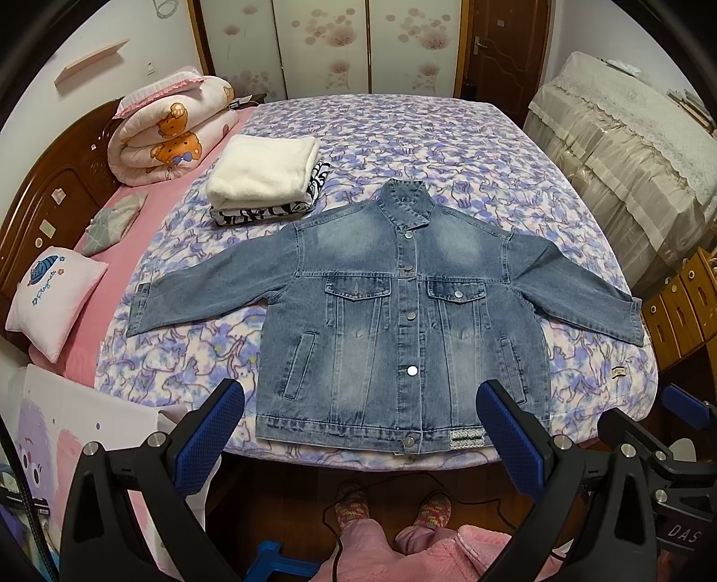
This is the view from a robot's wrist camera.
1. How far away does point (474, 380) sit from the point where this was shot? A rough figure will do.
roughly 427 millimetres
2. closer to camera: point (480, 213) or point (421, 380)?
point (421, 380)
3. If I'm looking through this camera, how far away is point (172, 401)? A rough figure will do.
roughly 413 millimetres
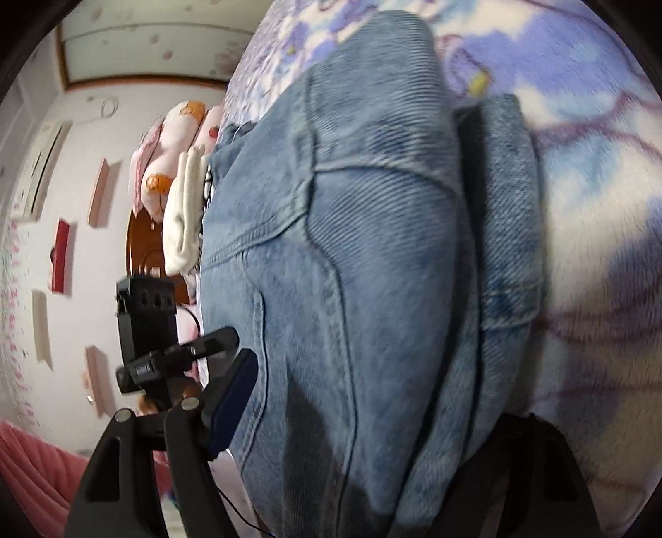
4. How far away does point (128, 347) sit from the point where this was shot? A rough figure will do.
roughly 157 millimetres
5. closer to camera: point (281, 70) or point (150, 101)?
point (281, 70)
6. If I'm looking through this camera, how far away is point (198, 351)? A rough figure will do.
roughly 146 millimetres
